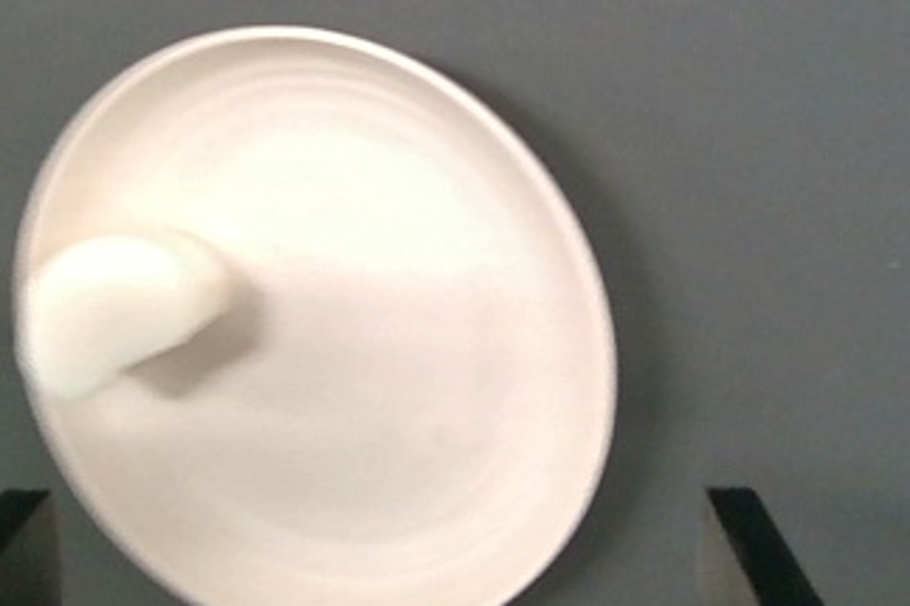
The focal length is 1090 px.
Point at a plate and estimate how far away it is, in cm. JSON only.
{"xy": [350, 469], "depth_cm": 35.7}
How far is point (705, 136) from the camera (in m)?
0.31
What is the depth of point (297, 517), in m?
0.36
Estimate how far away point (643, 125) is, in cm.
31.7
